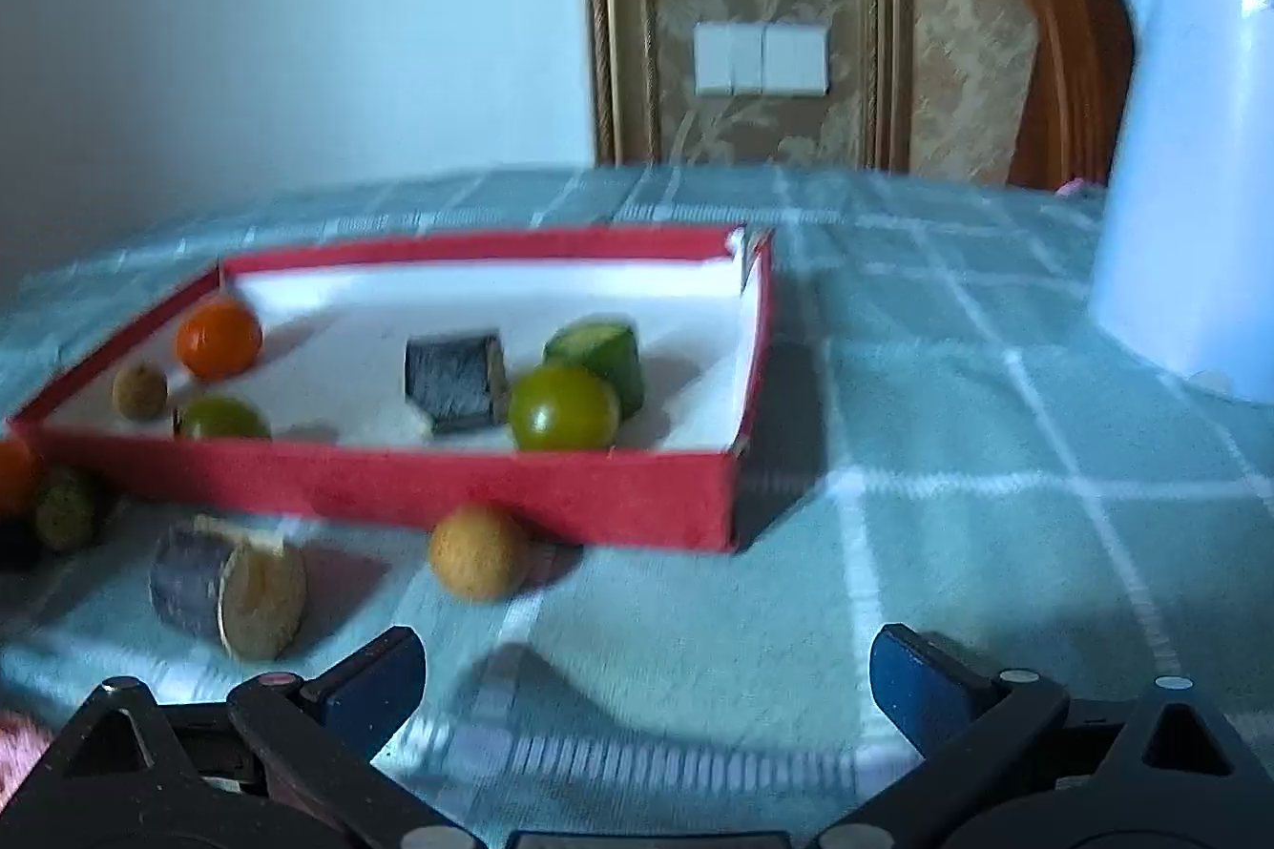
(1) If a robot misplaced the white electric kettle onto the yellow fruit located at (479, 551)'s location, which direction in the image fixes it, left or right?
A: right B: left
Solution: A: right
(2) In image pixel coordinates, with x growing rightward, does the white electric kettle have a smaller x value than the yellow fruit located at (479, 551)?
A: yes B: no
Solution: B: no
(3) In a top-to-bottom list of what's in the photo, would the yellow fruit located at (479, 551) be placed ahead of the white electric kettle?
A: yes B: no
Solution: B: no
